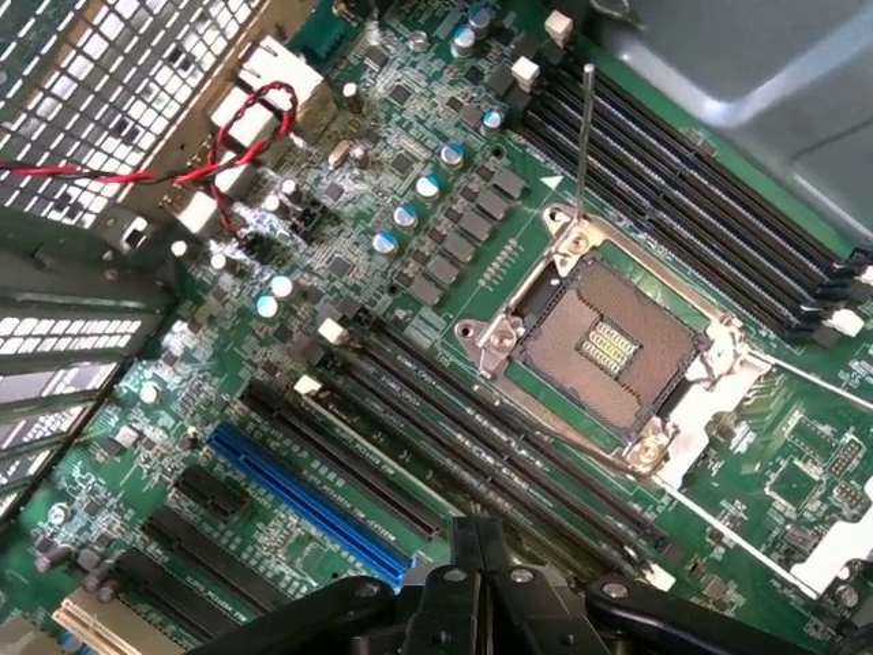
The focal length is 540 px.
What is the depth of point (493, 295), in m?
0.208
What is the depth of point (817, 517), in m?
0.209
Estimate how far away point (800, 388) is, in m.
0.208
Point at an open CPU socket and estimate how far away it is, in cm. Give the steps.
Location: (607, 348)
Edge pixels: (549, 429), (671, 270)
Apparent size = √((671 - 549)² + (429 - 270)²) = 200 px
True size ≈ 7.8 cm
Distance from the camera = focal length × true size / apparent size = 540 × 7.8 / 200 = 21.1 cm
